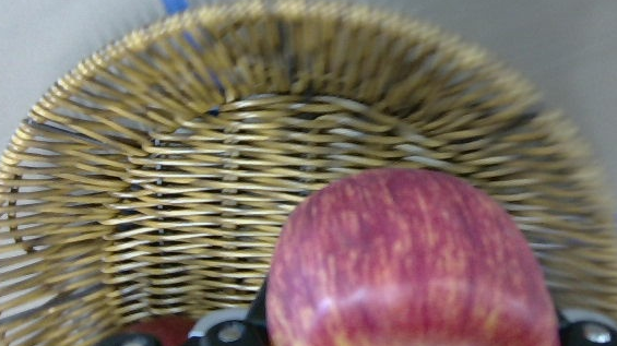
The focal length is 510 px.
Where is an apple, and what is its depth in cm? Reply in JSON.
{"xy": [404, 274], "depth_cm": 10.2}
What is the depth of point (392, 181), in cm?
12.3
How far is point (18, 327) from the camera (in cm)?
21.9
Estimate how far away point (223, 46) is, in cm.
18.8
